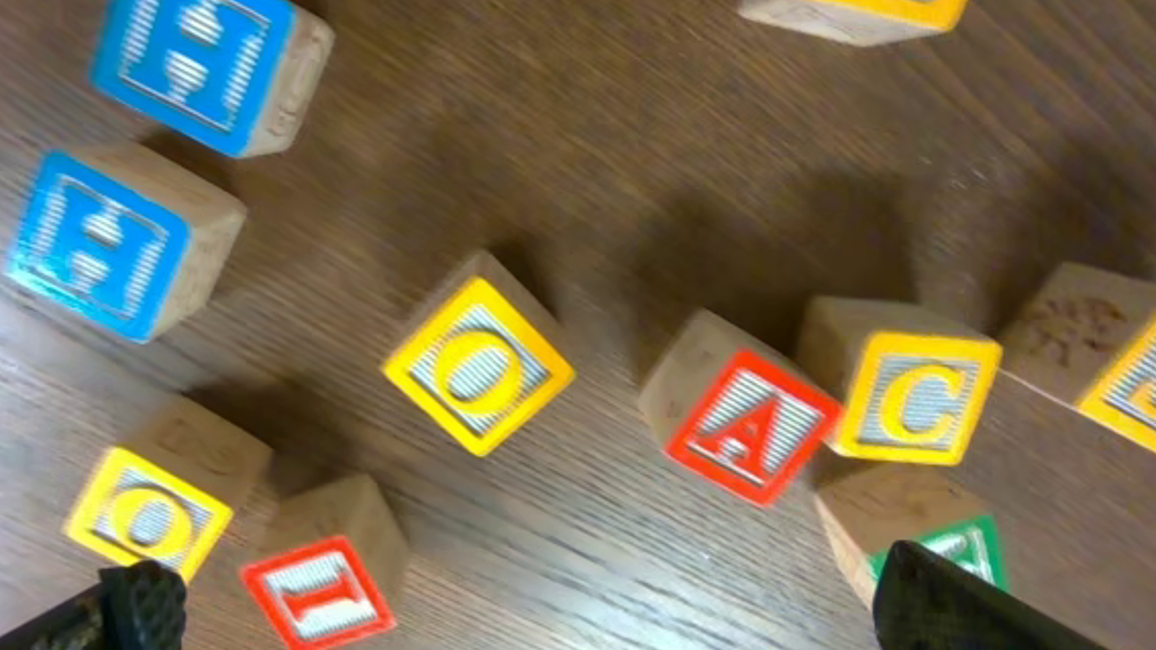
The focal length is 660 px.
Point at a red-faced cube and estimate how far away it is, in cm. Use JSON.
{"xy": [741, 418], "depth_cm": 14.5}
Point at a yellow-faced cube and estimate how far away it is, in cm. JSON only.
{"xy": [900, 361], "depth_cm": 14.1}
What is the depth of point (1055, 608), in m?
0.203
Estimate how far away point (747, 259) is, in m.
0.163
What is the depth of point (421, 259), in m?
0.163
